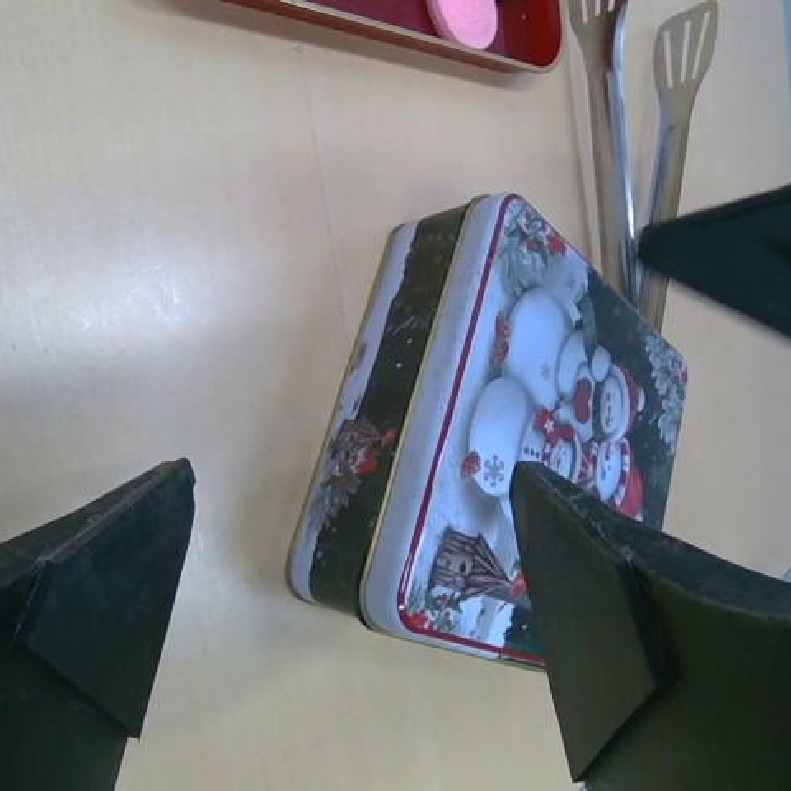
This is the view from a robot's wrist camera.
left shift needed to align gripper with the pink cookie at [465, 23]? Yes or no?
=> no
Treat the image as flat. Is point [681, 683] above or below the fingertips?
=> below
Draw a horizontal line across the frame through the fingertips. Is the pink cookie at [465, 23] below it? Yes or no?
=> no
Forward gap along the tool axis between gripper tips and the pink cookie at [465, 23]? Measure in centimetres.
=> 25.1cm
